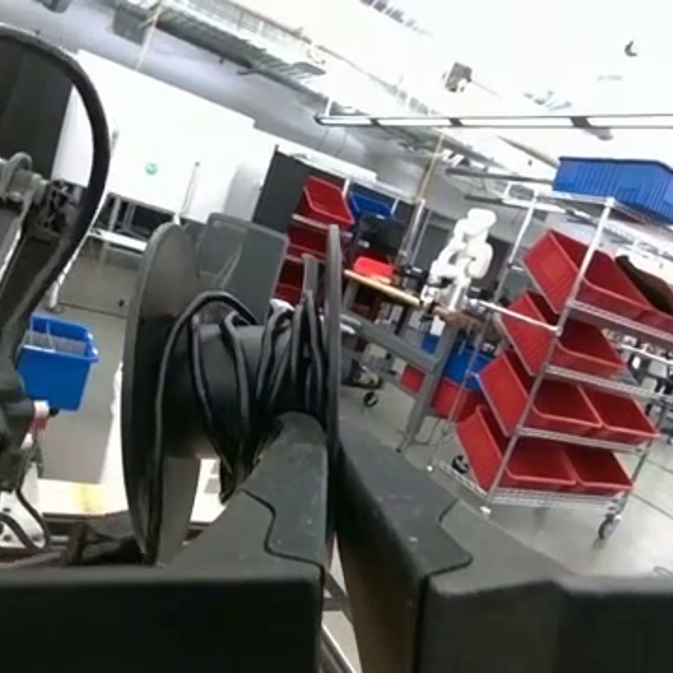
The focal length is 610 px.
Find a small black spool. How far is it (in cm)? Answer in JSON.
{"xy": [200, 408], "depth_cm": 11.7}
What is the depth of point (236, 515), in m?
0.069
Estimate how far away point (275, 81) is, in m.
5.264
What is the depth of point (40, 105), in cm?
359.5
